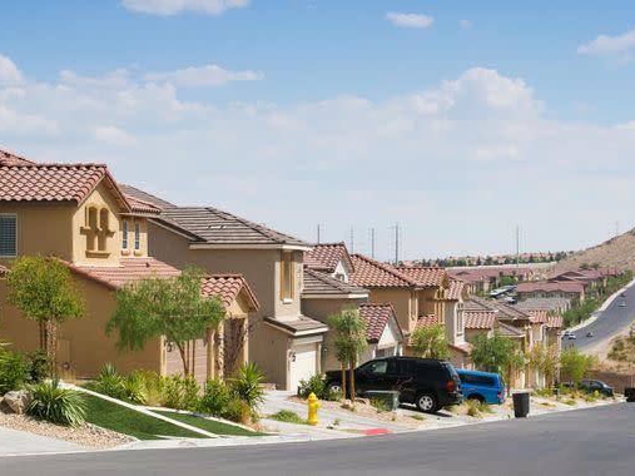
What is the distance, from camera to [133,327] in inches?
1295

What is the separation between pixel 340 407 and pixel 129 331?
9.71m

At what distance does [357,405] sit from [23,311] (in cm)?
1283

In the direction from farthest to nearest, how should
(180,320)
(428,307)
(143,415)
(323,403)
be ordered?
(428,307) > (323,403) > (180,320) > (143,415)

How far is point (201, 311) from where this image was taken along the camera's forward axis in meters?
33.1

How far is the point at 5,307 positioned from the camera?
120ft

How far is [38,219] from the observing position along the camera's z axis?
123 feet

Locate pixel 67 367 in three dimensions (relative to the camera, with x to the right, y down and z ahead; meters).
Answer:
(-7.39, 3.83, 35.75)

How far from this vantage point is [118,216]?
41.5 metres

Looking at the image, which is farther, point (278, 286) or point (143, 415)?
point (278, 286)

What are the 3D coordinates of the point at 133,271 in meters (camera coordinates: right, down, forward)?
(-6.01, 1.08, 39.61)

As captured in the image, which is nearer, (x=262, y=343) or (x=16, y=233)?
(x=16, y=233)

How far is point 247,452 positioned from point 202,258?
2560 centimetres

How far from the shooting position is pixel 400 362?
44117 mm

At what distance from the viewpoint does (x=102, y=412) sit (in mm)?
26566

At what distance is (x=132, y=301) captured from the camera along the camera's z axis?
3289 cm

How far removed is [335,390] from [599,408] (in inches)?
1136

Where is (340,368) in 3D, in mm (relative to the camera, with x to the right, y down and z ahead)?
(977, 5679, 52933)

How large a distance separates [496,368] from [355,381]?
24018mm

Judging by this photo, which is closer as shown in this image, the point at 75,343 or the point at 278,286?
the point at 75,343

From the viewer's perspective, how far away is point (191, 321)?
32.8 metres

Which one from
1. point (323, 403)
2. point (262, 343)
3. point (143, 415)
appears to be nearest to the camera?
point (143, 415)

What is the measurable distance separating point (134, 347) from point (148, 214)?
1163 cm
